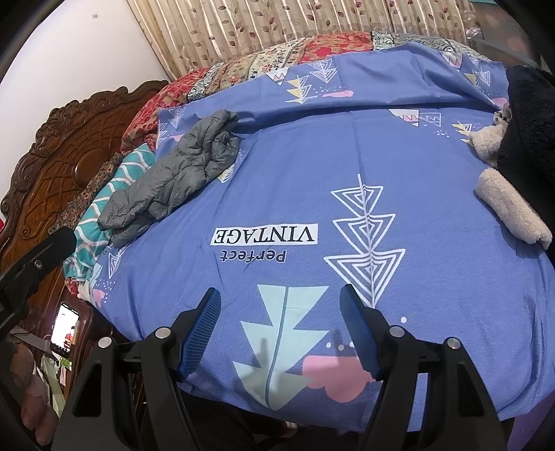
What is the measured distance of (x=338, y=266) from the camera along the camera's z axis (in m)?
0.25

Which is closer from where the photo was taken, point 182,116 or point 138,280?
point 138,280

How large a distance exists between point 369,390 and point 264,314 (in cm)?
14.8

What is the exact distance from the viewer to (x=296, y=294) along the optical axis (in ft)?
0.80

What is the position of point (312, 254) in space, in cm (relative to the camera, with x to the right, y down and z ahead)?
(4.4, 2.3, 27.1)

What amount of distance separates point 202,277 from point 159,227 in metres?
0.25

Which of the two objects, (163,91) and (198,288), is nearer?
(198,288)

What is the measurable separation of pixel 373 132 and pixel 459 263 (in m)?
0.34

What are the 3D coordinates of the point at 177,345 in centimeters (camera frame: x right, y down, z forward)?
(-3.8, 4.1, 6.7)

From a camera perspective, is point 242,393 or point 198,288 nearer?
point 242,393

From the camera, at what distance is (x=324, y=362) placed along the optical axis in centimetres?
18.2

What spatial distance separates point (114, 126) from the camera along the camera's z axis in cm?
77.2

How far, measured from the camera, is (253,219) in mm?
343

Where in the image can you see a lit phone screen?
(64, 330)

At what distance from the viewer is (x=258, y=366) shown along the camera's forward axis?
199mm

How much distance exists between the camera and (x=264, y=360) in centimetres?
20.2

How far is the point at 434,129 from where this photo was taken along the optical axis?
333mm

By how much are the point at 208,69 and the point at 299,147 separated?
71.9cm
